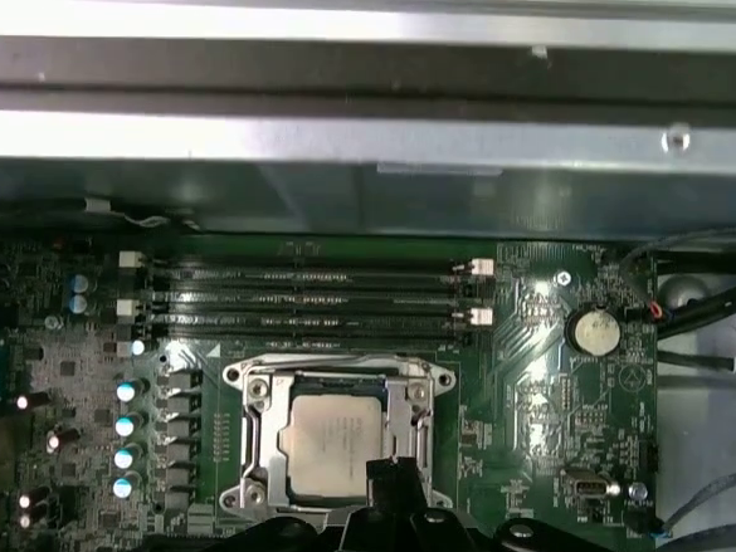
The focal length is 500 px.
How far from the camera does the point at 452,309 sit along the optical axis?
220 millimetres

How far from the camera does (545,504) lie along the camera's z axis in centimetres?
21.9

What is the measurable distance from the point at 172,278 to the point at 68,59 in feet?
0.51

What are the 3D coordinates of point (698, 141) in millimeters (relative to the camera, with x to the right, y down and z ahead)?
(50, -20, 76)

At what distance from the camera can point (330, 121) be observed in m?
0.07

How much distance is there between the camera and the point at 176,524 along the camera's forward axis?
0.22 m

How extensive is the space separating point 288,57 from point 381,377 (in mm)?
163

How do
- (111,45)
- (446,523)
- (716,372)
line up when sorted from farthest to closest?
(716,372) → (446,523) → (111,45)

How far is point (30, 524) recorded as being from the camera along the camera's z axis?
0.674ft

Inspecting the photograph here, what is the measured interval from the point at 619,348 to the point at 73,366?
245mm

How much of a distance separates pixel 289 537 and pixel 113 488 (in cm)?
15.5

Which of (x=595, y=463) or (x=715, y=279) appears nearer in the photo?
(x=595, y=463)

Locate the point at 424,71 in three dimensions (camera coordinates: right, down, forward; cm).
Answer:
(0.8, -3.0, 7.4)

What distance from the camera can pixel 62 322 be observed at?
0.723 ft

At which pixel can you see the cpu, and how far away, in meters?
[332,449], 0.211 meters

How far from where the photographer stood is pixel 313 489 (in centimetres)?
21.1

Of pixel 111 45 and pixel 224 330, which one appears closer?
pixel 111 45

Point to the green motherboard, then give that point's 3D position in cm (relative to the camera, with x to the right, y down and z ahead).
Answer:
(542, 395), at (7.8, 5.3, 22.2)

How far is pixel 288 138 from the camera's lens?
75mm
